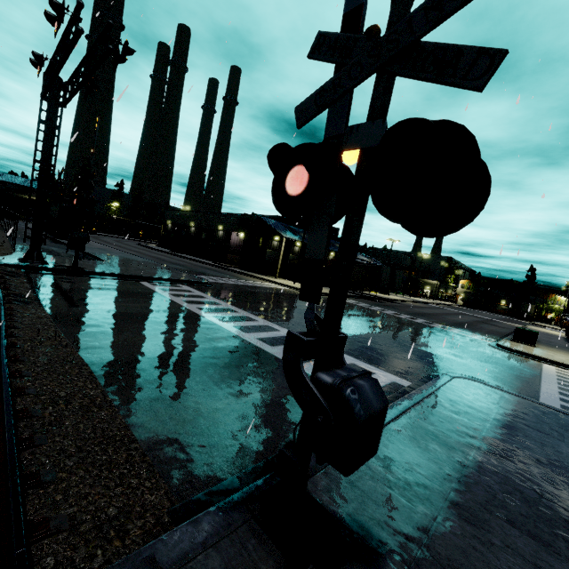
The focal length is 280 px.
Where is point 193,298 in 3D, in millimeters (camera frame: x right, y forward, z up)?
(-4712, 14711, -713)

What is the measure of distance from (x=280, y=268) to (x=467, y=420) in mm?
39257

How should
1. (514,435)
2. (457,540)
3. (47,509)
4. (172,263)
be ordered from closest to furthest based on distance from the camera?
(47,509), (457,540), (514,435), (172,263)

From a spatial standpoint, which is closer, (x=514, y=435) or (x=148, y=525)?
(x=148, y=525)

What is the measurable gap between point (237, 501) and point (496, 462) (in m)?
4.45

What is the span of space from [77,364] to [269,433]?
410 centimetres

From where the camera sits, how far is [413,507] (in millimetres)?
3439

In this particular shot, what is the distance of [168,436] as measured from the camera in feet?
13.8

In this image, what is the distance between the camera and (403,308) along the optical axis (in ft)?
109

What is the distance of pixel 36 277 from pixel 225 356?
411 inches

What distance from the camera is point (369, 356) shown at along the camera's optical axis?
10477 millimetres

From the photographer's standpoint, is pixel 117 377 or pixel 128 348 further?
pixel 128 348

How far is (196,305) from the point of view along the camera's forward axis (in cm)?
1323

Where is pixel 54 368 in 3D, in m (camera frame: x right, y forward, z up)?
(-4.22, 5.23, -1.54)

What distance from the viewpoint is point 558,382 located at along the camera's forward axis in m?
12.4

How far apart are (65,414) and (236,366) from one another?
146 inches

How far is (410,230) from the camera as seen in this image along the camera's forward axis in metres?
2.59

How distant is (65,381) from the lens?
4883 mm

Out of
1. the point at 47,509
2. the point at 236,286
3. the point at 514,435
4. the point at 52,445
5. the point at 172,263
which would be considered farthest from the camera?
the point at 172,263

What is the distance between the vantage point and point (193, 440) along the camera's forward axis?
421 centimetres

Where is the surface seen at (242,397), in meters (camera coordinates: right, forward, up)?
(-0.85, 5.71, -2.28)

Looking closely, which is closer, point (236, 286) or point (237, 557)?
point (237, 557)

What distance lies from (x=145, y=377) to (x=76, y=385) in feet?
3.79
